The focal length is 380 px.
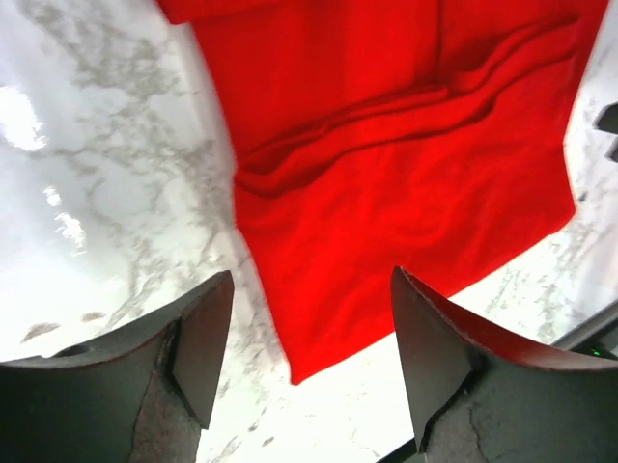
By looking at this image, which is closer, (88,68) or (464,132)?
(88,68)

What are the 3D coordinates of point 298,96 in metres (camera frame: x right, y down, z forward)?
(-0.007, -0.060, 0.168)

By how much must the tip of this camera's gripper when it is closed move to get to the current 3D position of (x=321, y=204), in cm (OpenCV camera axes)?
(0.5, -3.2, 3.9)

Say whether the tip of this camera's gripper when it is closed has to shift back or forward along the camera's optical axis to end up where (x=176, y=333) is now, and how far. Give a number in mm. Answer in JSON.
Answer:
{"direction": "back", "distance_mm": 60}

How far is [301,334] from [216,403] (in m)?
0.079

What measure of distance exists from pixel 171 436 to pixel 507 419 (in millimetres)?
72

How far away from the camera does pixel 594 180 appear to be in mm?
335

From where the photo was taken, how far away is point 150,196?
0.524ft

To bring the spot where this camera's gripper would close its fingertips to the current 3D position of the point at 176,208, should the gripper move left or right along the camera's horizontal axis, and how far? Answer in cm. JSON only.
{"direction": "left", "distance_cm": 6.0}

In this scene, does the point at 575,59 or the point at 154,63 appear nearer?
the point at 154,63

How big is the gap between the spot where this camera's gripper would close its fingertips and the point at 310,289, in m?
0.056

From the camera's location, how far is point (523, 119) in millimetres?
236

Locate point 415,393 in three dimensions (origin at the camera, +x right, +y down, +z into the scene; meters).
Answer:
(0.031, 0.049, 0.116)

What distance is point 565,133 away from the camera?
0.845 feet

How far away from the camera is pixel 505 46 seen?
20.5 cm

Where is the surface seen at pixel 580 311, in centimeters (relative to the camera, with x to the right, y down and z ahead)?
(33.5, 9.8, 47.1)

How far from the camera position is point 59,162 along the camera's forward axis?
139 millimetres

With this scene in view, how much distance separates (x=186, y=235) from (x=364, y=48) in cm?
11.9

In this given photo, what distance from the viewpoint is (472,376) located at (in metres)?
0.074

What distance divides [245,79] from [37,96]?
73 millimetres

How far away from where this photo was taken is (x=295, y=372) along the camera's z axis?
221mm

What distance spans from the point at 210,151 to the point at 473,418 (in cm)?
13.8

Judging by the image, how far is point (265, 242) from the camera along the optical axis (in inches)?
7.08

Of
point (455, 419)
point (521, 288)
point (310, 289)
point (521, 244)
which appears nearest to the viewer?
point (455, 419)

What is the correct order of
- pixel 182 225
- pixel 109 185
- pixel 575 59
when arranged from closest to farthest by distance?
pixel 109 185
pixel 182 225
pixel 575 59

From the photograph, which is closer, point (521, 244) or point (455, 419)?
point (455, 419)

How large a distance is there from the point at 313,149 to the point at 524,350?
0.126 meters
